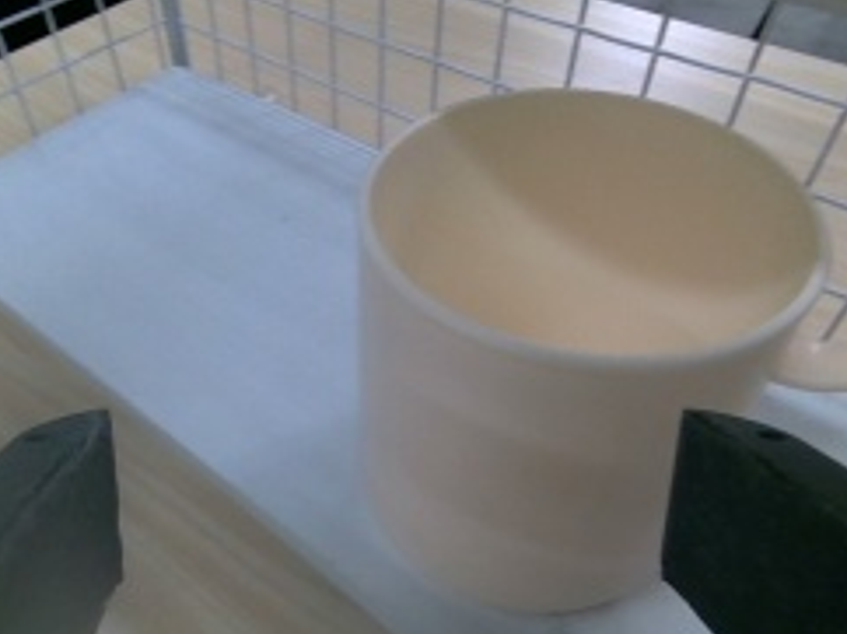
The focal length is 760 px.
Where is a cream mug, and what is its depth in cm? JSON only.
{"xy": [596, 253], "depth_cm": 17.9}
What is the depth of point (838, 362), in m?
0.130
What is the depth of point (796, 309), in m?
0.116
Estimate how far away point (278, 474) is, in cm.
21.4
